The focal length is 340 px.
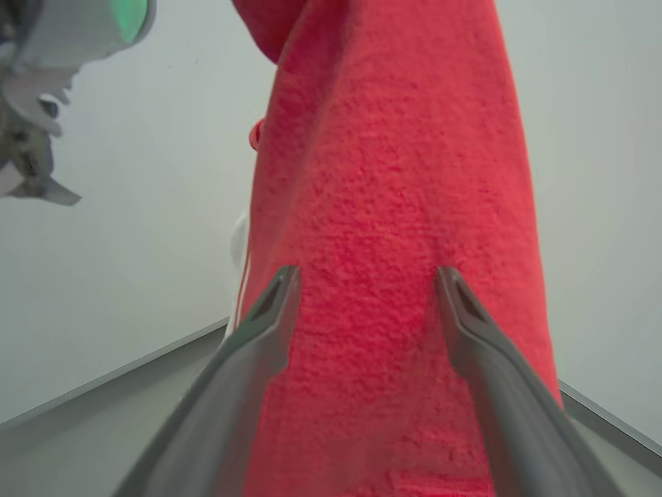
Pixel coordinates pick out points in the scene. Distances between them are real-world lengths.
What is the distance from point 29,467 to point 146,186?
44.4cm

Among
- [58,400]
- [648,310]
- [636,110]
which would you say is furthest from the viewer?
[58,400]

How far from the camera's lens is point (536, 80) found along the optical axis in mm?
472

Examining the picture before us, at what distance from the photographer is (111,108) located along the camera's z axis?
1.350ft

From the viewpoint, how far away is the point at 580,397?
56.3cm

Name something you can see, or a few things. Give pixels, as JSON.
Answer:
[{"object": "garment", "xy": [384, 173]}]

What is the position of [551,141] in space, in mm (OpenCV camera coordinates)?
(333, -161, 484)

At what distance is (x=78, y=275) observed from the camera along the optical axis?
0.462m

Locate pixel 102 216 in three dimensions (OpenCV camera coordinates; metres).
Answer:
(-0.289, -0.041, 0.445)

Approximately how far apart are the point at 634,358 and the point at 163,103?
0.767 meters

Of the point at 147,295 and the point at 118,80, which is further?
the point at 147,295

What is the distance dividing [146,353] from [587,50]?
0.816 meters

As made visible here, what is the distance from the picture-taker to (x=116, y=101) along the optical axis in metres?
0.414

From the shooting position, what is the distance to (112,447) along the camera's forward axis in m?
0.528

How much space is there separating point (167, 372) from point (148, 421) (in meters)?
0.096

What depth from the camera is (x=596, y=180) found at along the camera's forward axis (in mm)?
457

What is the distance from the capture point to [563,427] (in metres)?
0.055

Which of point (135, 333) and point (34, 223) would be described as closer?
point (34, 223)
